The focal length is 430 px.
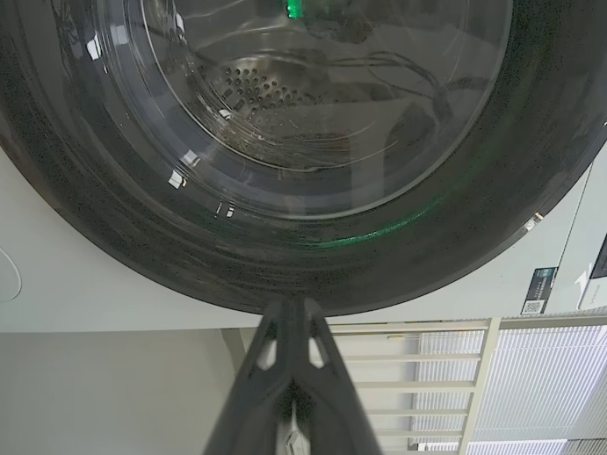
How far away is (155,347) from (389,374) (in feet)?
3.96

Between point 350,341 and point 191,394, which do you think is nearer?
point 191,394

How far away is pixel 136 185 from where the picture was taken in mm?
369

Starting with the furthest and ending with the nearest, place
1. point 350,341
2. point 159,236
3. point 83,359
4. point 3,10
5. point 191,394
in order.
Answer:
point 350,341 → point 191,394 → point 83,359 → point 159,236 → point 3,10

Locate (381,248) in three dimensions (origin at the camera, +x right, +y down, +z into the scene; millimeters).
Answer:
(73, 20, 391)

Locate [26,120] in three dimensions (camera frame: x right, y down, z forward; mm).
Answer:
(-212, -82, 333)

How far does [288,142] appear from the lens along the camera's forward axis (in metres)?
0.40

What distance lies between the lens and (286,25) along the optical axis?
36.3 centimetres

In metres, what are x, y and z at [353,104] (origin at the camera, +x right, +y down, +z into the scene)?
(0.045, -0.106, 0.380)

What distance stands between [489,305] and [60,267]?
479mm

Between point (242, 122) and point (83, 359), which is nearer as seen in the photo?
point (242, 122)

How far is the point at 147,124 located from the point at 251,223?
12.6 centimetres

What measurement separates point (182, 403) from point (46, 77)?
1.12m

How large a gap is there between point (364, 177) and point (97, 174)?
0.755ft

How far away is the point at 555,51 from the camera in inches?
11.87

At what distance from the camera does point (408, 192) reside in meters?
0.38

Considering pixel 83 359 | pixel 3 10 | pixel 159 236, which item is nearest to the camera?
pixel 3 10

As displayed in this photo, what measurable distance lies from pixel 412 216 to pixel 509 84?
126mm

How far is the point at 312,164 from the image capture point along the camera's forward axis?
0.41m

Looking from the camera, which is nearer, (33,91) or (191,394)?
(33,91)

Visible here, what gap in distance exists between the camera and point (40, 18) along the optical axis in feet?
0.99

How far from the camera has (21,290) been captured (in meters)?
0.48

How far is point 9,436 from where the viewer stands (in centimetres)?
59.0
